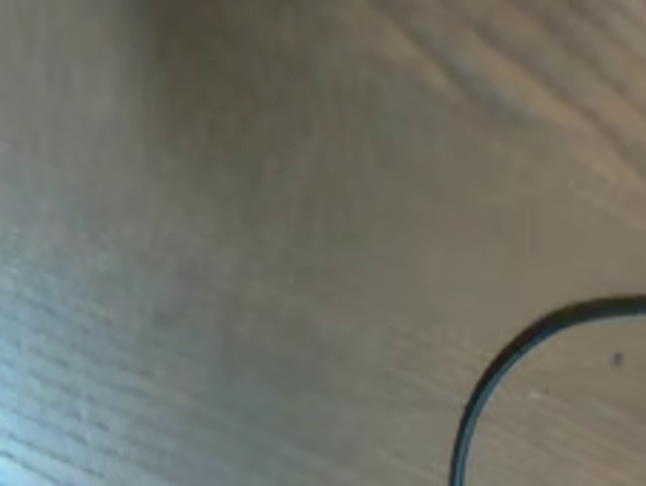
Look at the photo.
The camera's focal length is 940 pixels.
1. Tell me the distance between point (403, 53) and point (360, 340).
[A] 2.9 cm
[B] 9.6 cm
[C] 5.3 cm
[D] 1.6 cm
[B]
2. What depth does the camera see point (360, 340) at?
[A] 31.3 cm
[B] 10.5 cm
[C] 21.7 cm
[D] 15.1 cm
[A]
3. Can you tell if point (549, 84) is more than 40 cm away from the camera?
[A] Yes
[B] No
[B]
